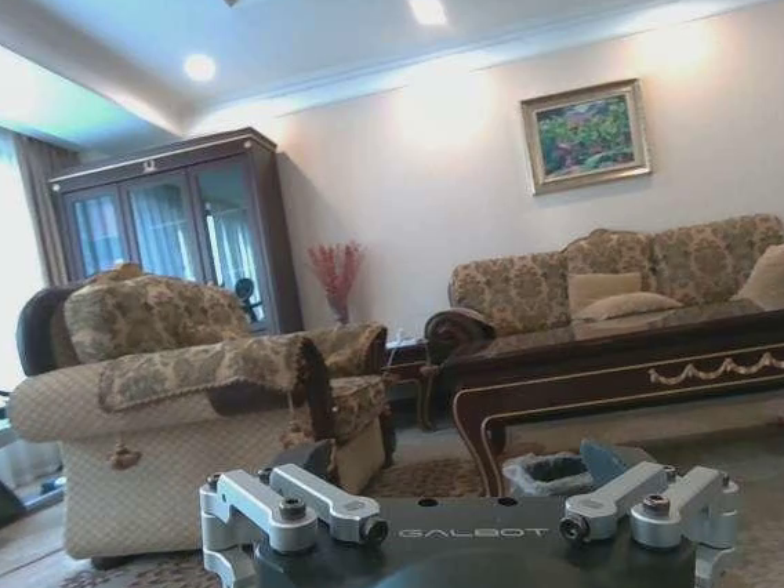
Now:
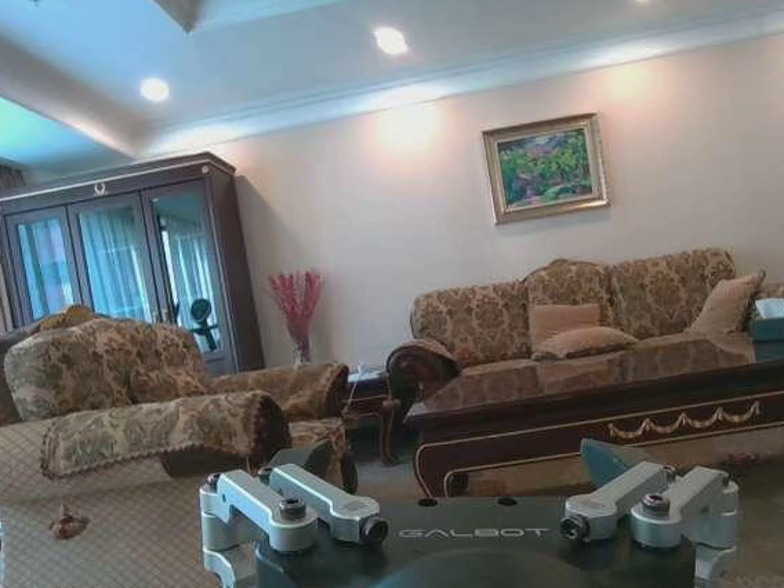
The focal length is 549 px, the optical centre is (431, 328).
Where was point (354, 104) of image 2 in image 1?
[391, 77]
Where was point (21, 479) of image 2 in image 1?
[81, 414]
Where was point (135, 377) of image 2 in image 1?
[184, 329]
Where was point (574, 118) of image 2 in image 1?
[616, 84]
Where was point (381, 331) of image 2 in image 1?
[420, 303]
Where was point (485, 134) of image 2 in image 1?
[523, 104]
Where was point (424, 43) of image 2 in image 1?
[460, 13]
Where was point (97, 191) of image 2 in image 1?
[146, 168]
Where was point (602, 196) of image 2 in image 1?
[644, 164]
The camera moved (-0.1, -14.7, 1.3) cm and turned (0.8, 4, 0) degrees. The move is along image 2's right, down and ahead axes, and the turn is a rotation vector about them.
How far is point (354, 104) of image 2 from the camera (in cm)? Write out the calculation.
Match in image 1: (391, 77)
Lens distortion: small
With the camera's turn undone = (391, 77) rotated by (-0.8, -4, 0) degrees = (353, 84)
Disparity in y = 84 - 104 = -20 px
Pixels from centre = 84 - 328 = -244 px
Depth = (focal length * move down - pixels from centre * move ahead) / disparity = (549 * (-14.7) - (-244) * 1.3) / (-20) = (-8070.3 - (-317.2)) / (-20) = -7753.1 / (-20) = 387.7 cm
